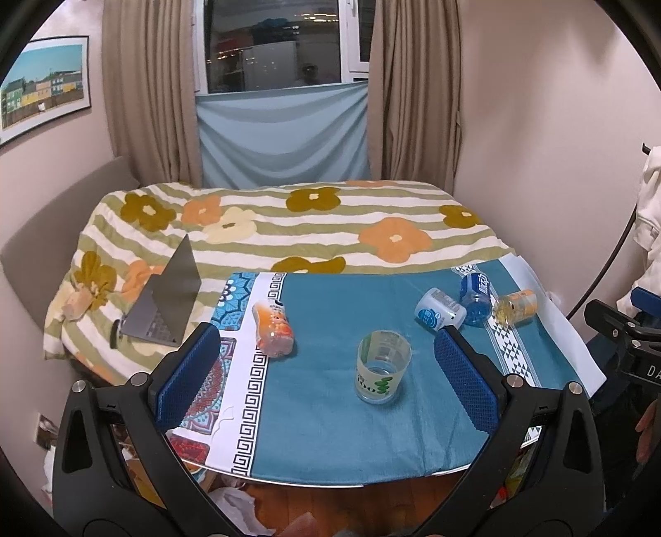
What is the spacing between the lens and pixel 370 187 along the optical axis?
1325 millimetres

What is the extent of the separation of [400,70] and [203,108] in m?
1.22

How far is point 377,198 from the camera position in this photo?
1.22m

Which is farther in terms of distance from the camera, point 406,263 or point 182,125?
point 182,125

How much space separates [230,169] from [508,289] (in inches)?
65.55

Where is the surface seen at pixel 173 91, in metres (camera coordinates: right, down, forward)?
(-0.898, -0.939, 1.050)

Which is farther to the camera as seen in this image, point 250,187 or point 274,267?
point 250,187

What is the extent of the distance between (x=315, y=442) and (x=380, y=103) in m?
1.54

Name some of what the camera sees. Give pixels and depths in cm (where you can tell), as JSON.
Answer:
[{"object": "desk", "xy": [351, 484]}, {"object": "bed", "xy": [289, 222], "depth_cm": 107.9}, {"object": "open laptop", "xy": [167, 308], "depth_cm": 57.0}]

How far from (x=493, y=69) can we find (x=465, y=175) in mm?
690

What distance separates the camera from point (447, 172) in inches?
57.27

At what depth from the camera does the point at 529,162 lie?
2.631 ft

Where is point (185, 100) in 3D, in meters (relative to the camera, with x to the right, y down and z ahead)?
(-0.846, -0.910, 1.137)

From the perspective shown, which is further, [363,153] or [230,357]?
[363,153]

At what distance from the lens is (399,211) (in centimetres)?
113.7

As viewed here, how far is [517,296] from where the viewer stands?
38.3 cm

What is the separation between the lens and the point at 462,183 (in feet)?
4.53

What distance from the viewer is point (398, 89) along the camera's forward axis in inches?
48.36
